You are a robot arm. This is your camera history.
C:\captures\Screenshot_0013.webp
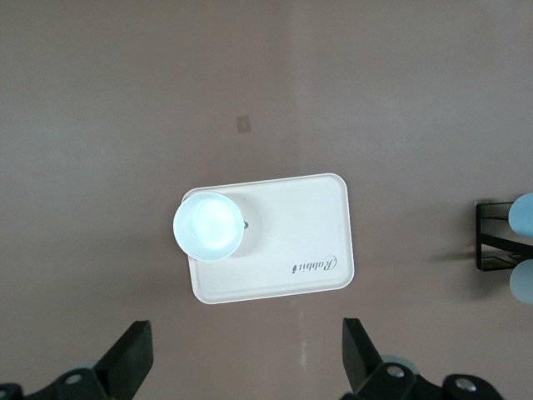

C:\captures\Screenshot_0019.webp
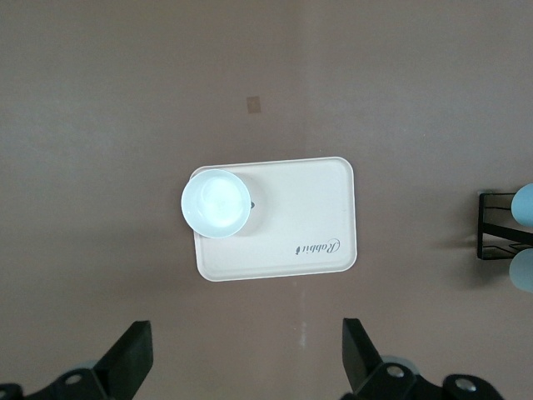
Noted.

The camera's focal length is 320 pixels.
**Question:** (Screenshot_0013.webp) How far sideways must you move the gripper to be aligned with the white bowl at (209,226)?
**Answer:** left by 98 mm

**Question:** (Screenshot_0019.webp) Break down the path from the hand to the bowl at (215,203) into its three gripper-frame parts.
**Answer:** left by 87 mm, then up by 26 mm, then forward by 430 mm

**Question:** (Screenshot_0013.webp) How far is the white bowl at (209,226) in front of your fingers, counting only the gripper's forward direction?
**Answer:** 419 mm

